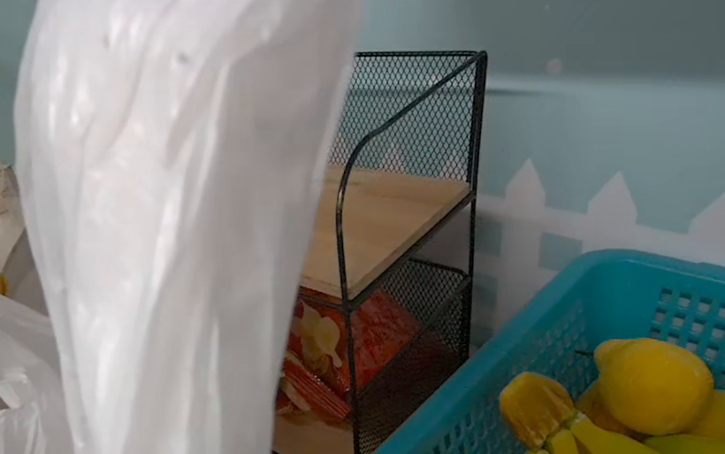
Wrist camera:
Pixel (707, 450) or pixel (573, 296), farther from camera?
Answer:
I'd go with pixel (573, 296).
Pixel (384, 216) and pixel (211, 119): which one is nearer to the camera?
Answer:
It looks like pixel (211, 119) is nearer.
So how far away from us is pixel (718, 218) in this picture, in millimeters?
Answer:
Its depth is about 462 millimeters.
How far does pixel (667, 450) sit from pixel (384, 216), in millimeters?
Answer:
Somewhere around 206 millimeters.
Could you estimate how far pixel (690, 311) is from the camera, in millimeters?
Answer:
Roughly 472 millimeters.
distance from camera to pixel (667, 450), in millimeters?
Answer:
Looks like 403 millimeters.
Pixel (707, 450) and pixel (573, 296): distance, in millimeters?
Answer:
About 112 millimeters, straight-line.
